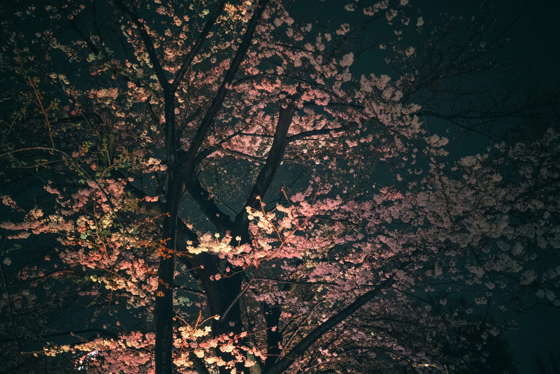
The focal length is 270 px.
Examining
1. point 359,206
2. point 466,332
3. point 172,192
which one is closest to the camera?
point 172,192

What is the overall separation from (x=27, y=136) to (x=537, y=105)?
1216cm

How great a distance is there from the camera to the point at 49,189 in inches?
273

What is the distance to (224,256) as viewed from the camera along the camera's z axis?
7656 mm

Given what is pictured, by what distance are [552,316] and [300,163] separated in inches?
1377

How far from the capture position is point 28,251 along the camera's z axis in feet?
38.1

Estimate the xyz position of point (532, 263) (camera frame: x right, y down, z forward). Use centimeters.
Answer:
(668, 203, 722)

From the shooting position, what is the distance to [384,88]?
16.8ft

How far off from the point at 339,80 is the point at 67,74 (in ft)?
23.6

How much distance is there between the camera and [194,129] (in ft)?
35.6

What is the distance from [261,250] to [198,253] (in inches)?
79.9

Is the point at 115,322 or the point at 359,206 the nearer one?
the point at 359,206

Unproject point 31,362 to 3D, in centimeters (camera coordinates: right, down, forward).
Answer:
(-554, 390, 608)

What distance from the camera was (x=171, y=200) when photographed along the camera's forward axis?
5.07m

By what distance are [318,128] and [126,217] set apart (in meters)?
8.20

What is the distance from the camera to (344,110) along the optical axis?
720 centimetres

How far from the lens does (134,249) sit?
855 cm

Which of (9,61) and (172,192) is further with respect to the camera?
(9,61)

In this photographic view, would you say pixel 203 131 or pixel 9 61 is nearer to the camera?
pixel 203 131

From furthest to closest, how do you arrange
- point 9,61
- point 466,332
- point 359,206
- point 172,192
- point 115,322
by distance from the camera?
point 115,322
point 466,332
point 359,206
point 9,61
point 172,192

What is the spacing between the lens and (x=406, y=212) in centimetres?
937

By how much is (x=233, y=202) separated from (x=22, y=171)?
834cm

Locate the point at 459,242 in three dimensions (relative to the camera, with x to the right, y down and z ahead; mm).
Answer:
(4496, 1395, 6824)
